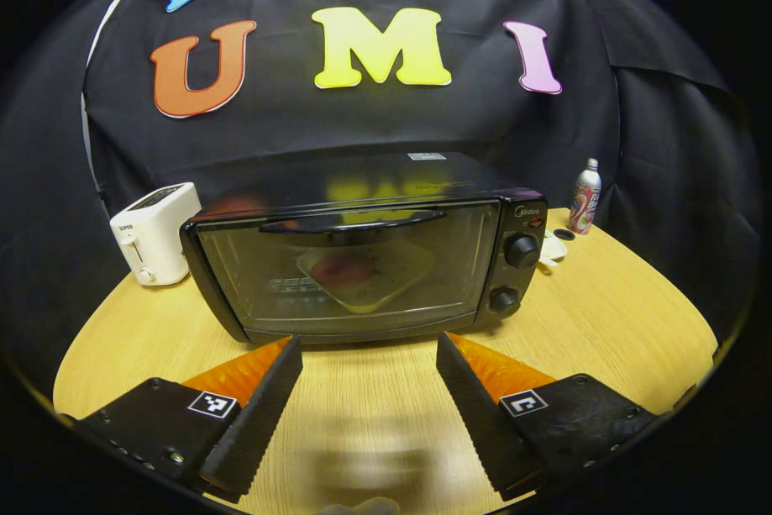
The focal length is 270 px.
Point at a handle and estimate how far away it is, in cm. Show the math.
Pixel: (359, 220)
Edge pixels: (259, 227), (446, 215)
Span in pixels = sqrt((446 - 259)^2 + (227 - 215)^2) = 187 px
True span ≈ 14.2 cm
Distance from the camera = focal length * true span / span in pixels = 270 * 14.2 / 187 = 20.5 cm
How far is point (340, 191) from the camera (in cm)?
22.7
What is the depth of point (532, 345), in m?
0.250
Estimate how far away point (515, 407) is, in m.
0.061
